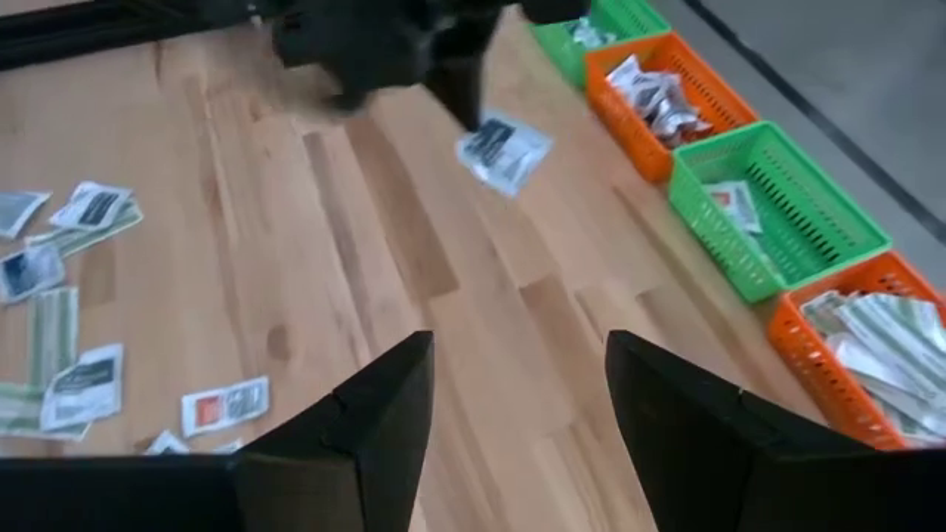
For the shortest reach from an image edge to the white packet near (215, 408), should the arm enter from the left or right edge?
left
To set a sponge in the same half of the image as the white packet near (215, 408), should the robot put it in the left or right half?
left
